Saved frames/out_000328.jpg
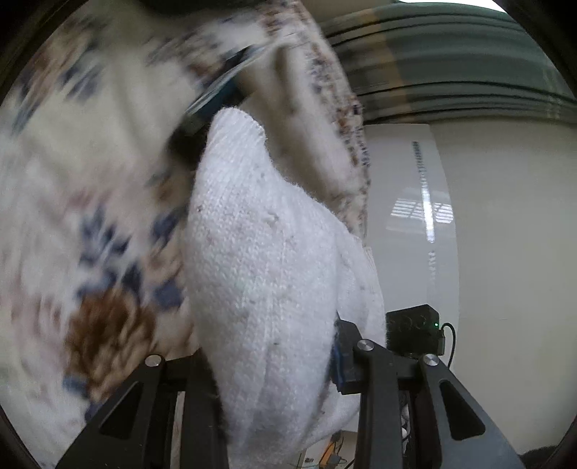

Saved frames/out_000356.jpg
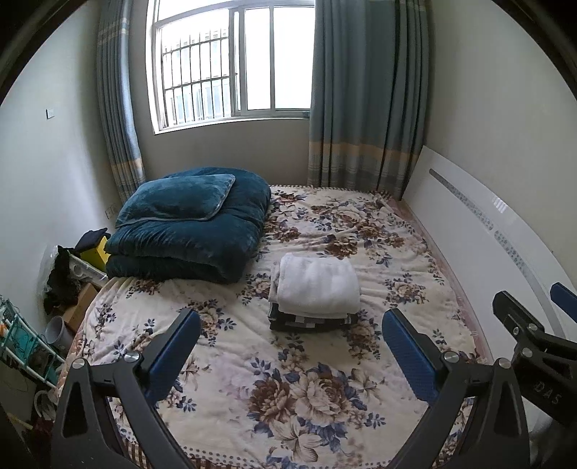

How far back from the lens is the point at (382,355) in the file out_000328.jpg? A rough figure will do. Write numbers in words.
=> eight centimetres
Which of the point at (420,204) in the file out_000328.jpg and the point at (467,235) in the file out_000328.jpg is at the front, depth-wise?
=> the point at (467,235) in the file out_000328.jpg
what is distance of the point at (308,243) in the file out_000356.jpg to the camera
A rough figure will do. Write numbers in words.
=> ninety-seven centimetres
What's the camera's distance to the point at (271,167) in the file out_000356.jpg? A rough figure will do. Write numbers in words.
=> one hundred sixty-five centimetres
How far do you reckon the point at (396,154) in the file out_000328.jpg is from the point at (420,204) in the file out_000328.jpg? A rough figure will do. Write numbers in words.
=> forty-one centimetres
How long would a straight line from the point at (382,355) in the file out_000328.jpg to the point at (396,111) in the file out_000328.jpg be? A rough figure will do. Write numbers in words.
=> one hundred fifty-two centimetres
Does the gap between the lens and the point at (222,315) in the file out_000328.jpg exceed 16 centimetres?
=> no
